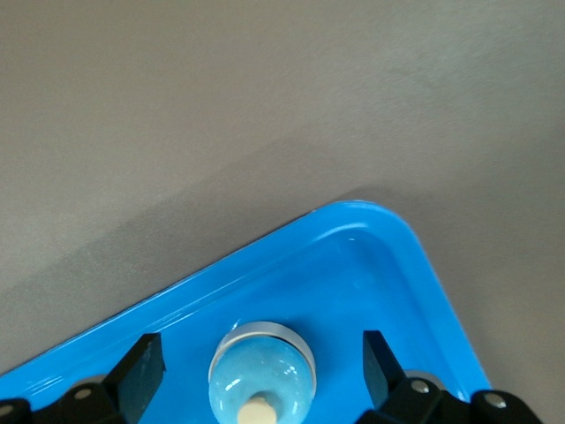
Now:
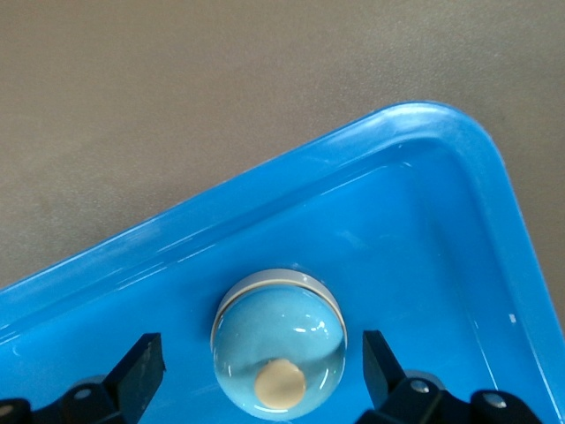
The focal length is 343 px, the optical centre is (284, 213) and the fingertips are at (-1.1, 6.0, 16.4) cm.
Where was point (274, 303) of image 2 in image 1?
[256, 352]
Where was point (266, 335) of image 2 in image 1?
[249, 377]
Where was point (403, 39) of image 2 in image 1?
[345, 139]
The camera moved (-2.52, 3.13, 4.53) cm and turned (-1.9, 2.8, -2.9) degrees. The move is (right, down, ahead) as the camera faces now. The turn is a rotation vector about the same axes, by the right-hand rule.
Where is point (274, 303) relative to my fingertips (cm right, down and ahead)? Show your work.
Same point in image 1: (256, 352)
Lens distortion: small
Corrected for the turn = (256, 352) rotated by (1.9, -2.8, 2.9) degrees = (233, 338)
Disparity in x = 233 - 274 = -41 px
Pixels from centre = 233 - 284 = -51 px
Depth = (focal length * move right - pixels from centre * move ahead) / disparity = (343 * (-2.52) - (-51) * 4.53) / (-41) = (-864.36 - (-231.03)) / (-41) = -633.33 / (-41) = 15.4 cm
Right of the camera = (x - centre x) * depth / focal length = (274 - 284) * 15.4 / 343 = -0.4 cm
Down from the camera = (y - centre y) * depth / focal length = (303 - 213) * 15.4 / 343 = 4.0 cm
From the fingertips = (right, down, depth) - fingertips = (-0.4, 4.0, 15.4) - (-1.1, 6.0, 16.4) = (0.7, -2.0, -1.0) cm
Would the fingertips close on that exact spot? no
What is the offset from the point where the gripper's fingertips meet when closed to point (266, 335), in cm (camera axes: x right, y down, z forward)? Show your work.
Same point in image 1: (249, 377)
Lens distortion: small
Corrected for the turn = (249, 377) rotated by (1.9, -2.8, 2.9) degrees = (225, 362)
Disparity in x = 225 - 266 = -41 px
Pixels from centre = 225 - 284 = -59 px
Depth = (focal length * move right - pixels from centre * move ahead) / disparity = (343 * (-2.52) - (-59) * 4.53) / (-41) = (-864.36 - (-267.27)) / (-41) = -597.09 / (-41) = 14.6 cm
Right of the camera = (x - centre x) * depth / focal length = (266 - 284) * 14.6 / 343 = -0.8 cm
Down from the camera = (y - centre y) * depth / focal length = (335 - 213) * 14.6 / 343 = 5.2 cm
From the fingertips = (right, down, depth) - fingertips = (-0.8, 5.2, 14.6) - (-1.1, 6.0, 16.4) = (0.3, -0.8, -1.8) cm
Would the fingertips close on that exact spot? yes
